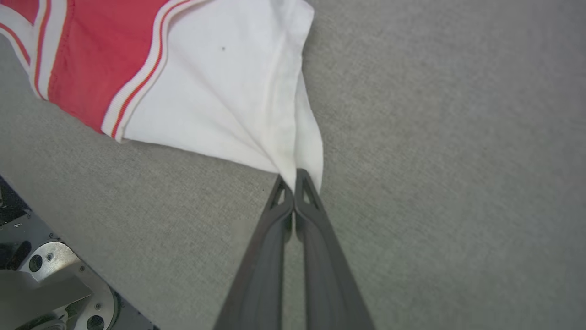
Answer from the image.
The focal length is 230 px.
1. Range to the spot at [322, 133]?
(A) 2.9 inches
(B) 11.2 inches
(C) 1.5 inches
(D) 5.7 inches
(D)
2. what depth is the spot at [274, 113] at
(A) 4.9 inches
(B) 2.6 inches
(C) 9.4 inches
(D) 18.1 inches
(A)
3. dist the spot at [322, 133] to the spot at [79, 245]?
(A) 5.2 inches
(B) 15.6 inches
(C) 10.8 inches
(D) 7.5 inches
(D)
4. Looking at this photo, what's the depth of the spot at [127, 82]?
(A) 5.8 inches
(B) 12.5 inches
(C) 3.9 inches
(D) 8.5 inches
(A)
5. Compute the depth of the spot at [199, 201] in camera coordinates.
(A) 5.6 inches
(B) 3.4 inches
(A)
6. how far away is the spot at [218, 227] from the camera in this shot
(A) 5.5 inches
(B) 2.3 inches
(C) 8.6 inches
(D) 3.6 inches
(A)
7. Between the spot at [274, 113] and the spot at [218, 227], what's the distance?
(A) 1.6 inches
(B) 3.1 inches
(B)
